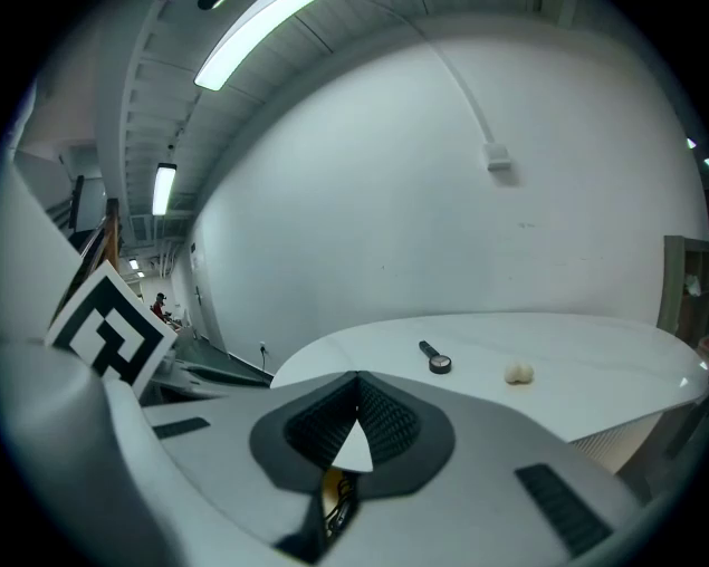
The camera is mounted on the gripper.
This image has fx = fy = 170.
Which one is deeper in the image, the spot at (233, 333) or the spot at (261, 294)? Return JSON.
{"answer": "spot at (233, 333)"}
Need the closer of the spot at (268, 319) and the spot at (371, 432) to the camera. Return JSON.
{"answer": "spot at (371, 432)"}
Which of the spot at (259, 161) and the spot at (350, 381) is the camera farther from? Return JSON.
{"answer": "spot at (259, 161)"}
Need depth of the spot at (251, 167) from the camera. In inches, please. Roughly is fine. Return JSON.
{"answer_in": 44}
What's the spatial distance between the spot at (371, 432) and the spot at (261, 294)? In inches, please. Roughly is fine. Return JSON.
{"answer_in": 55}
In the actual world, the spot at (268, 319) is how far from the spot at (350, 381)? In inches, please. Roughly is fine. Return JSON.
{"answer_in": 55}
